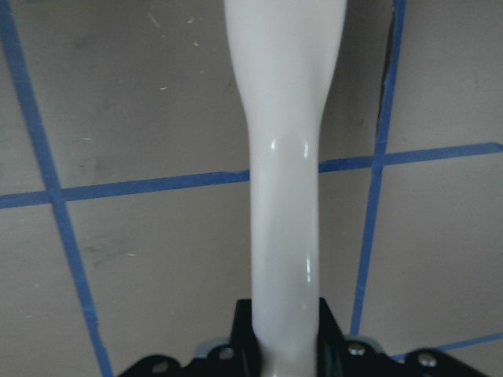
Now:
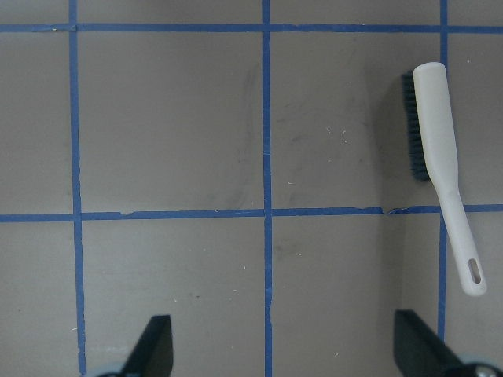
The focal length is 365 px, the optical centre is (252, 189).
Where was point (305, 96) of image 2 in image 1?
out of view
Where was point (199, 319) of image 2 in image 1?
out of view
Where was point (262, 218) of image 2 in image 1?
[48, 207]
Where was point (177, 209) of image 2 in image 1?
out of view
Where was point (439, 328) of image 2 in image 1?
[354, 317]
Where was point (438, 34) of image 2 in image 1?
out of view
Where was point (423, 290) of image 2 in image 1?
[334, 278]
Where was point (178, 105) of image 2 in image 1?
out of view
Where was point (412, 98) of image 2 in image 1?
out of view
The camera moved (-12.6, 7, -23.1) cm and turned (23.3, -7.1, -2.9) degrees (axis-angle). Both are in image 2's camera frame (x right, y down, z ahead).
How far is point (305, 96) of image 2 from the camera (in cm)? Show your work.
In image 1: out of view, so can't triangulate
Depth by eye ~ 46.7 cm
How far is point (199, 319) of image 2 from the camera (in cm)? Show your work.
In image 1: out of view, so can't triangulate
Depth by eye ~ 47.8 cm
